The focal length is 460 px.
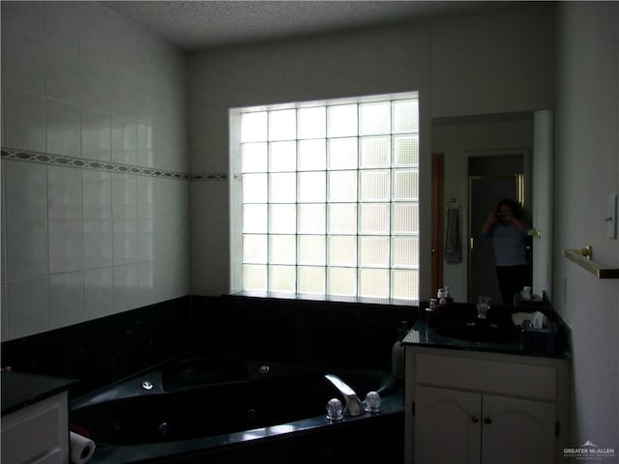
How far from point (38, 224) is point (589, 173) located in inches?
86.7

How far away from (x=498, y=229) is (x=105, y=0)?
239 cm

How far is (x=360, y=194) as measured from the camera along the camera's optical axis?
114 inches

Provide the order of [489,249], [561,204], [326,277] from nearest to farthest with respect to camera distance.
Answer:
[561,204]
[489,249]
[326,277]

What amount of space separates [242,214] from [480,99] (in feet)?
5.44

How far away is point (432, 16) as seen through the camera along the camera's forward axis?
8.36 ft

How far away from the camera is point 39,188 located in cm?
206

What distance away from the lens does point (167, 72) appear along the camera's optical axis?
292cm

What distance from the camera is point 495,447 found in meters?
2.04

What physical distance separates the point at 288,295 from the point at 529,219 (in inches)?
58.1

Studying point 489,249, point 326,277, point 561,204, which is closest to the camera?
point 561,204

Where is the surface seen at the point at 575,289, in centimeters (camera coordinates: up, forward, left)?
(-21, 171, -99)

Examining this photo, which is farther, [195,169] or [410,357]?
[195,169]

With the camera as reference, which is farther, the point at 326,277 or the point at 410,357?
the point at 326,277

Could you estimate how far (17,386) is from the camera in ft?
4.82

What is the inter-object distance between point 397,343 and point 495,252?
734mm

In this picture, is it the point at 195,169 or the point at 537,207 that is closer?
the point at 537,207

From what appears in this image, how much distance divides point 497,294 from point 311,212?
1224 mm

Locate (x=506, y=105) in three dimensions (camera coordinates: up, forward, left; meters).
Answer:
(0.67, 2.45, -1.04)

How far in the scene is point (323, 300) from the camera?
2.81 meters

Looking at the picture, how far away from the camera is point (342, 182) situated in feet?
9.66

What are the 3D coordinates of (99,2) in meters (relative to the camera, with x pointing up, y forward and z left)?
(1.18, 2.38, 1.08)

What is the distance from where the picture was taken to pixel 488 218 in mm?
2533
